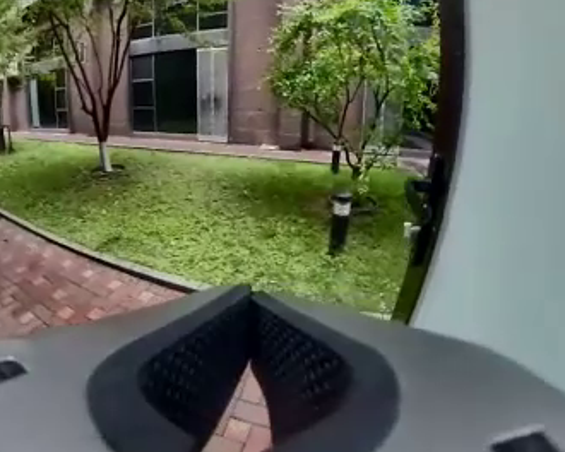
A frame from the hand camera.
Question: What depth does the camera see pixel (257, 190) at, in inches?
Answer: 135.9 inches.

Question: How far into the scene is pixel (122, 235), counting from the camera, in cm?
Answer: 222.5 centimetres.

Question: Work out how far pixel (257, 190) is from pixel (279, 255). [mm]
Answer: 1491 millimetres.

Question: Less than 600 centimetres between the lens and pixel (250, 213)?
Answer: Yep.

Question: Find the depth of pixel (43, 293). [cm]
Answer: 144.2 centimetres.

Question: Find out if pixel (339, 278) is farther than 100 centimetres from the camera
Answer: Yep.

